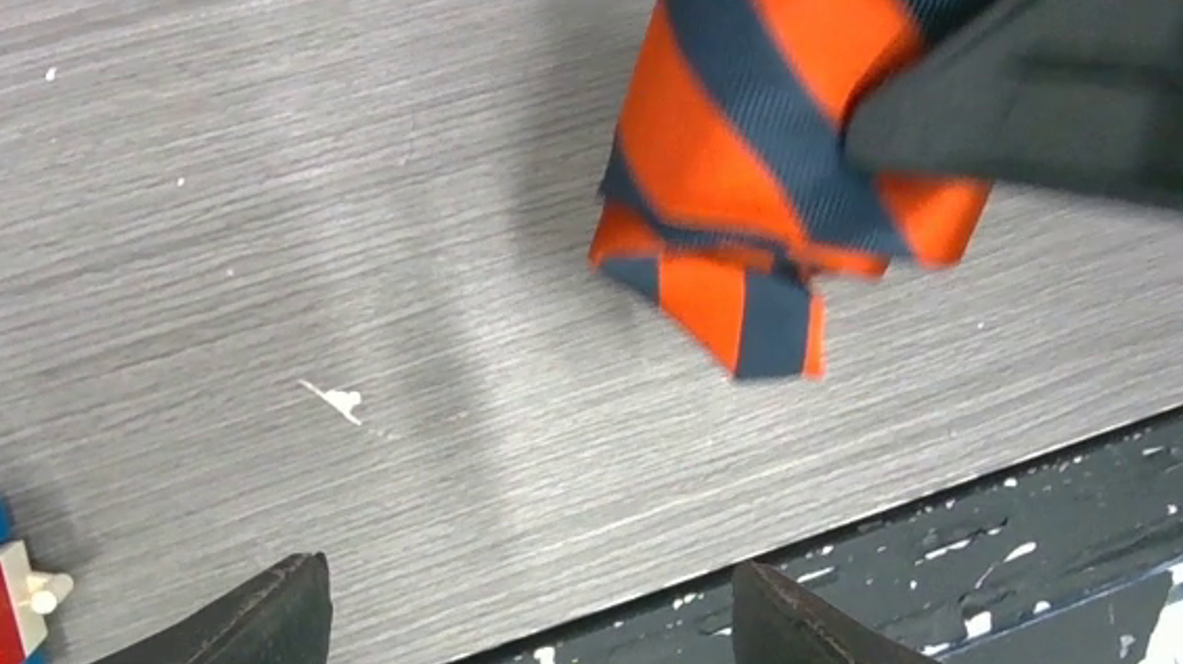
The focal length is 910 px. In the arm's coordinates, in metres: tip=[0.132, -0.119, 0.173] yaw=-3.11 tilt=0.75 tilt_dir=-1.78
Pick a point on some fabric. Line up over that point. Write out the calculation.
Fabric: at (744, 212)
Going straight down, the gripper lands at: (433, 447)
Gap right in the picture ~ 0.060 m
Gap up in the picture ~ 0.066 m
Picture right, in the arm's axes = (cos(yaw), sin(yaw)) = (cos(-3.11), sin(-3.11)) = (-1.000, -0.032)
Picture up, in the arm's axes = (-sin(yaw), cos(yaw)) = (0.032, -1.000)
Move = gap right * picture right + gap up * picture up = 0.060 * (-1.000, -0.032) + 0.066 * (0.032, -1.000) = (-0.058, -0.068) m
New position = tip + move = (0.132, -0.119) + (-0.058, -0.068) = (0.074, -0.187) m
Distance to move = sqrt((-0.058)**2 + (-0.068)**2) = 0.089 m
Lined up already (within 0.02 m)? 0.089 >= 0.02, so no
